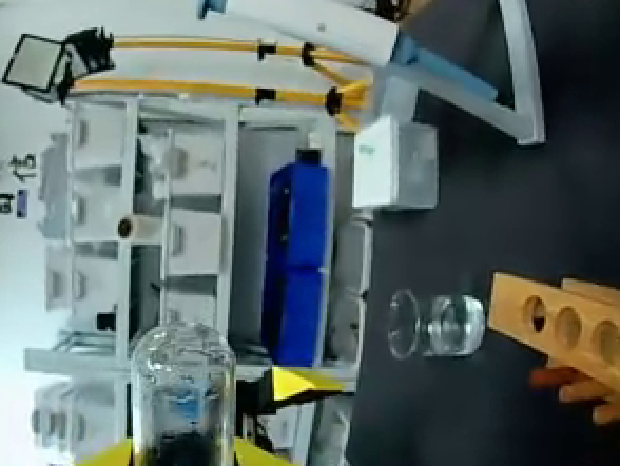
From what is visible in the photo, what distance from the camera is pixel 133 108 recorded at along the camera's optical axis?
1.68 m

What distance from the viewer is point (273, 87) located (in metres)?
2.32

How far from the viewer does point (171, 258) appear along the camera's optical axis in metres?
1.66

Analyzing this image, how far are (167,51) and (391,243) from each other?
2023 millimetres

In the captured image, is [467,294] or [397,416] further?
[397,416]

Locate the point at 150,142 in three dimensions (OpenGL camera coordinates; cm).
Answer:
(-59.0, 35.7, -160.1)

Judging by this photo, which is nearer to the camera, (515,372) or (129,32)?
(515,372)

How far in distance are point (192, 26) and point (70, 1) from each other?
0.76 meters

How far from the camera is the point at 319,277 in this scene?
6.048ft

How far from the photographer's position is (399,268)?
0.62m

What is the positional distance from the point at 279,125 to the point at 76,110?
1.02 meters

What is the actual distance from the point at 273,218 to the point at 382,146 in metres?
1.79

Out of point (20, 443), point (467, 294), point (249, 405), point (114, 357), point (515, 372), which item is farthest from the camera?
point (20, 443)

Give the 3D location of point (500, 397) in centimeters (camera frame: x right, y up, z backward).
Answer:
(18.5, -14.0, -36.6)

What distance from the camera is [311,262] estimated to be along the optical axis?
5.965 ft

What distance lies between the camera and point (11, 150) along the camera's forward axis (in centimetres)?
203.7

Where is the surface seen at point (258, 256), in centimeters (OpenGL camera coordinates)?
(-27.7, -12.3, -237.7)

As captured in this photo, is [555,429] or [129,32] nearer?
[555,429]

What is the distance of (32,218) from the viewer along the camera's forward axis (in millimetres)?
2073

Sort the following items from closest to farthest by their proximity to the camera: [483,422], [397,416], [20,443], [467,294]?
1. [483,422]
2. [467,294]
3. [397,416]
4. [20,443]

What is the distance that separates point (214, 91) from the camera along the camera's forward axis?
166.9 cm

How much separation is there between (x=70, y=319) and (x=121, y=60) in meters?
1.46

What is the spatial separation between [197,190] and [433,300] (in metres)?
1.49
